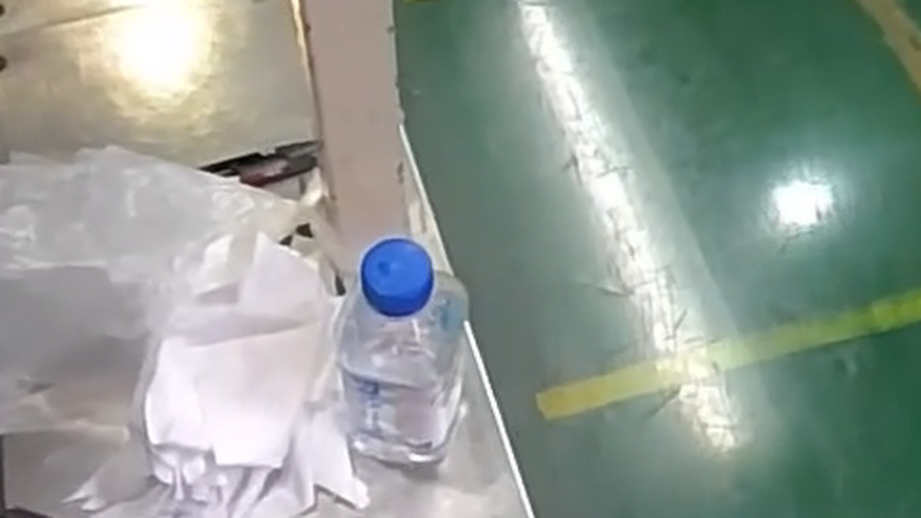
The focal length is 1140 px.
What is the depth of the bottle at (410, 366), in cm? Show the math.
Opposite edges: (408, 237), (393, 465)
Physical size ~ 11.5 cm
Size in pixels = sqrt((408 - 393)**2 + (465 - 237)**2) = 228 px
Distance from the camera = focal length * physical size / size in pixels = 1140 * 11.5 / 228 = 57.5 cm
